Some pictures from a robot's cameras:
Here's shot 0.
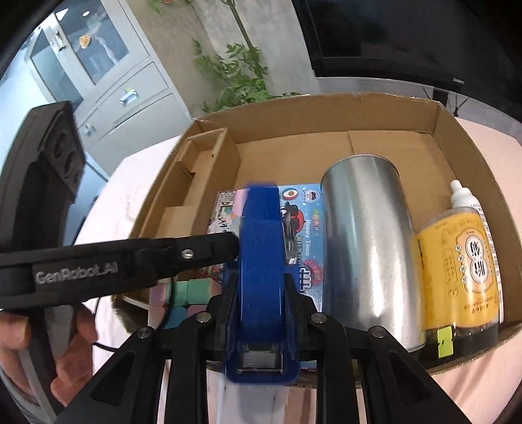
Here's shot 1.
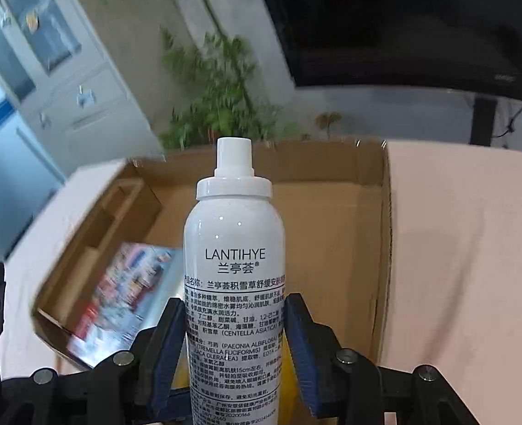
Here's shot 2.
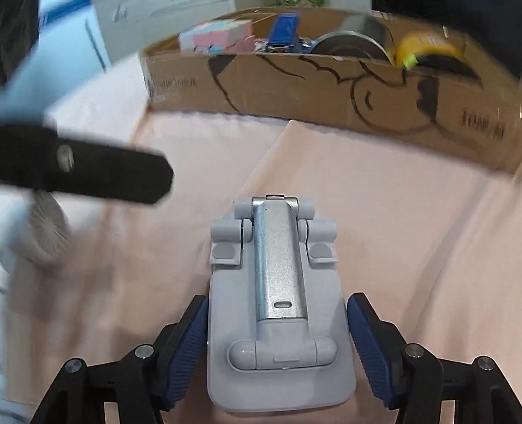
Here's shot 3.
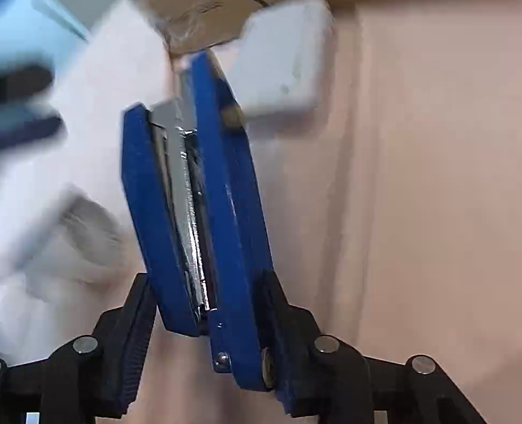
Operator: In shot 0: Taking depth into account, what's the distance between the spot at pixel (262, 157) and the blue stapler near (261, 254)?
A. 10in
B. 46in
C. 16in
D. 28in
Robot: A
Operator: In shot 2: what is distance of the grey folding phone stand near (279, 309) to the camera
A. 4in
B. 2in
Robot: A
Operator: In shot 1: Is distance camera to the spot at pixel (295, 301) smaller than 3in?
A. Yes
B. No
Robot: B
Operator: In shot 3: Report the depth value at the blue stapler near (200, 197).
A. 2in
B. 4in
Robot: B
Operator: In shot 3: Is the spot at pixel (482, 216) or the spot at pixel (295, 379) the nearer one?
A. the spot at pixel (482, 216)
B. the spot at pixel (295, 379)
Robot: B
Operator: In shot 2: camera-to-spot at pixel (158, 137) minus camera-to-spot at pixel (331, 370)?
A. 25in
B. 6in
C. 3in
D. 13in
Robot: B
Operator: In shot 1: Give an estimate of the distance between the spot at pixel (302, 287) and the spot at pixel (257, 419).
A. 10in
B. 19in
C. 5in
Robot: A
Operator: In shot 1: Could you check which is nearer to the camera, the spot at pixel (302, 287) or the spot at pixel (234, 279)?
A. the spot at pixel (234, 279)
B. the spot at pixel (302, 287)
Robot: A
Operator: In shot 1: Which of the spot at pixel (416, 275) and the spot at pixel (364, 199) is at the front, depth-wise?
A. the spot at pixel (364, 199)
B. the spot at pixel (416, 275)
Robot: B
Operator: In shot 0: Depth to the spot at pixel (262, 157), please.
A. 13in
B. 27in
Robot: A
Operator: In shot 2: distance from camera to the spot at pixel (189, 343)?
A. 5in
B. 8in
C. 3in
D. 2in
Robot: C
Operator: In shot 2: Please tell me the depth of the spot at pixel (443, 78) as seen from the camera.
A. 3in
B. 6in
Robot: B
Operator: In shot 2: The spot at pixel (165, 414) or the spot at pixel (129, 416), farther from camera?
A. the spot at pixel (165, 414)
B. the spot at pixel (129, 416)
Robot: A
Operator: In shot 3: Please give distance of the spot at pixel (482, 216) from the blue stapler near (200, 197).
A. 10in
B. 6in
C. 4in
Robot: C
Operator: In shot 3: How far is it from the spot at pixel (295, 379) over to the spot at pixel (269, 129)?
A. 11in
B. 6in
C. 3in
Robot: B
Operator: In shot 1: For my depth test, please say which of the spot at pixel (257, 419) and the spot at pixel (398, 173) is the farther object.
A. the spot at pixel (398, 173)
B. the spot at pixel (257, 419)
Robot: A
